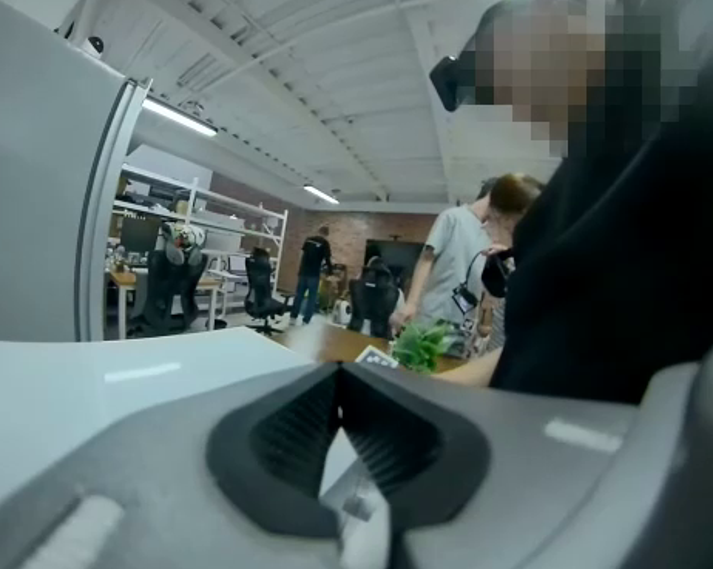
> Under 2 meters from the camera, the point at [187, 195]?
no
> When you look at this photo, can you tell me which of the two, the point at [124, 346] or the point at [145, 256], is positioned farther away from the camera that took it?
point at [145, 256]
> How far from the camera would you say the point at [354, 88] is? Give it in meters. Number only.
1.79
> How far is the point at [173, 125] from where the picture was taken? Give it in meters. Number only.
2.06
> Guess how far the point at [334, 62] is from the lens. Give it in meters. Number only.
1.44
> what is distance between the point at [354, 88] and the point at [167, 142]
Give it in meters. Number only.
2.53
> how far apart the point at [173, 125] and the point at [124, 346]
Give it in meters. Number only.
3.53
